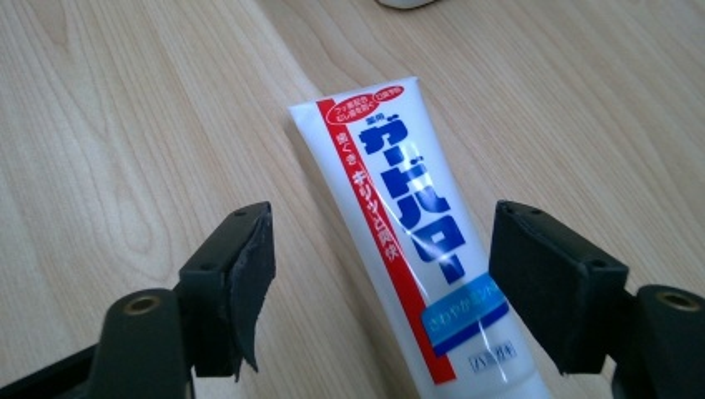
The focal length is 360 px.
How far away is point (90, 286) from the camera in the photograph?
0.135 m

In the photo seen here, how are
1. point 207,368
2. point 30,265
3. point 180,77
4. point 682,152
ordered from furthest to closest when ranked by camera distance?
point 682,152 > point 180,77 > point 30,265 > point 207,368

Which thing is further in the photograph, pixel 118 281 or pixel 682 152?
pixel 682 152

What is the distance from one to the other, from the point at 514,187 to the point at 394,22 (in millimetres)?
106

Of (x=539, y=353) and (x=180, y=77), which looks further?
(x=180, y=77)

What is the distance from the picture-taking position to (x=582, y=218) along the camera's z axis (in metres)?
0.169

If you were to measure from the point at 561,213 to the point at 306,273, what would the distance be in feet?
0.396

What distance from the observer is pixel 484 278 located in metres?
0.117

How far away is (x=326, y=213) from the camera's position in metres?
0.155

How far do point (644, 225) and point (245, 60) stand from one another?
0.207 m

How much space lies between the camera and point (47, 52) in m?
0.162

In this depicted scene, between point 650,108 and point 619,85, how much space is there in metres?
0.021

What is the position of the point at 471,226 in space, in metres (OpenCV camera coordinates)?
(0.042, 0.010, 0.128)

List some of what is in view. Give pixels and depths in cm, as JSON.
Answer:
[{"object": "toothpaste tube", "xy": [399, 241], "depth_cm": 12.3}]

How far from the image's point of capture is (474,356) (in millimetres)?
107

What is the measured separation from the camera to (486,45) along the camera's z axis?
19.5 cm

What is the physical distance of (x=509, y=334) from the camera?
0.110 metres

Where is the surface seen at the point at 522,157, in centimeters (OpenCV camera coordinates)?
(8.3, -2.1, 17.6)
